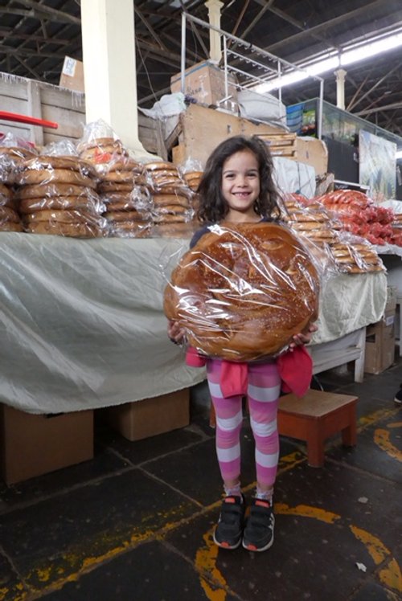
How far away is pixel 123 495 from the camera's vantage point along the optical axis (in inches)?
65.7

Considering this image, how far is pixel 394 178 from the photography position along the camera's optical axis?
782 cm

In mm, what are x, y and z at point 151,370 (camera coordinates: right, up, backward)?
(-249, -355, -2051)

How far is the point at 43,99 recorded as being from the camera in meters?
3.05

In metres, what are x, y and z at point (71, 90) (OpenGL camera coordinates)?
(-1.03, 1.67, -3.24)

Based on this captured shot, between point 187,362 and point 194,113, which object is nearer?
point 187,362

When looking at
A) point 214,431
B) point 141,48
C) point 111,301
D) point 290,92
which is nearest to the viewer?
point 111,301

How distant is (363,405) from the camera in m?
2.67

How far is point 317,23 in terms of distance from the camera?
21.2 ft

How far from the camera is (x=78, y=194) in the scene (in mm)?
1756

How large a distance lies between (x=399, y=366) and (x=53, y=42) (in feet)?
22.8

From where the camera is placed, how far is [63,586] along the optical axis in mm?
1205

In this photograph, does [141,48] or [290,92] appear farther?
[290,92]

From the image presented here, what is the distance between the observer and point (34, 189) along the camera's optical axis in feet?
5.55

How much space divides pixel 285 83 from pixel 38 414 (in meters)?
7.72

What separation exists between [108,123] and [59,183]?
150cm

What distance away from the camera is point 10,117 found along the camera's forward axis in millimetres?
1873

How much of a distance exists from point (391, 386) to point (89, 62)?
3316 millimetres

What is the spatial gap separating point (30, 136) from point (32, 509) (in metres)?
2.48

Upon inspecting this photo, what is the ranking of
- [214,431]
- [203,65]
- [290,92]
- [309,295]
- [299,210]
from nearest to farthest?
1. [309,295]
2. [214,431]
3. [299,210]
4. [203,65]
5. [290,92]

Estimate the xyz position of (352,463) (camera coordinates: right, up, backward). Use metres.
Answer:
(0.71, -0.77, -1.92)

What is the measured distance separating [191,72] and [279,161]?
146 cm

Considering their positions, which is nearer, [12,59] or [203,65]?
[203,65]
